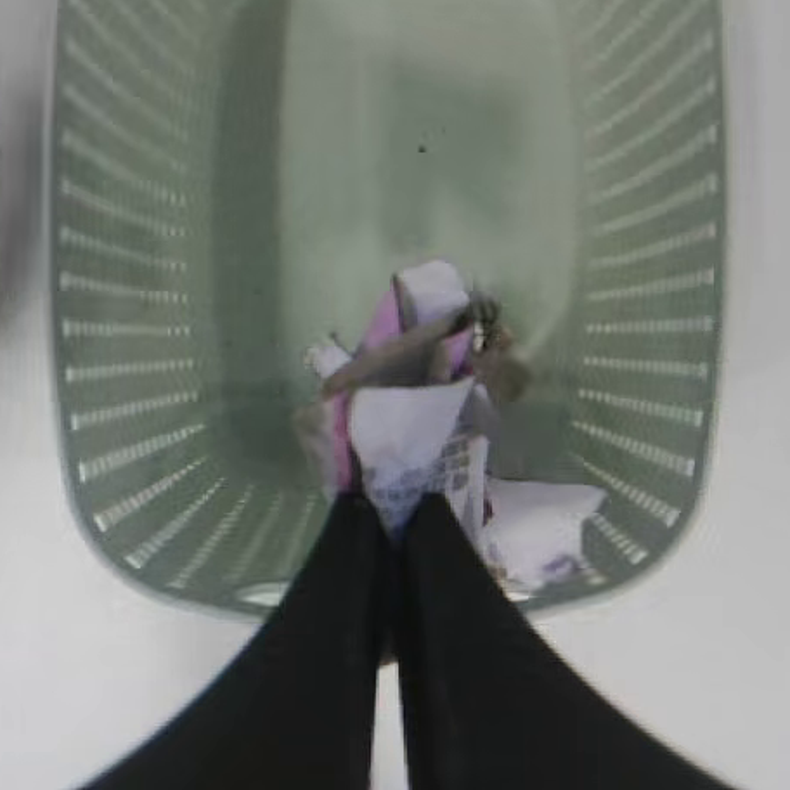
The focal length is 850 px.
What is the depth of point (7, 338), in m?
0.287
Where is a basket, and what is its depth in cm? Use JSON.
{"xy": [111, 376], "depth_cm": 22.2}
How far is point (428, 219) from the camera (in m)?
0.286
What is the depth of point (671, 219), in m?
0.224
